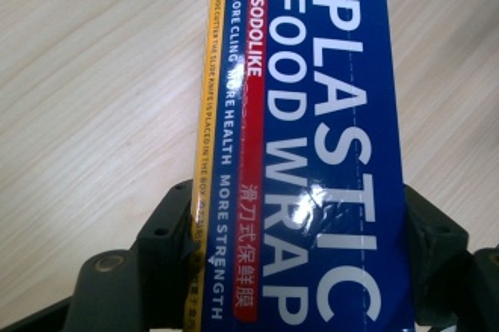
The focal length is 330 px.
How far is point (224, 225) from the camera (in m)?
0.081
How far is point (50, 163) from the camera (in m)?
0.223
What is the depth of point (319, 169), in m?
0.086
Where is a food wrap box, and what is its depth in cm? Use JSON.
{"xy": [298, 288], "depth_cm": 7.7}
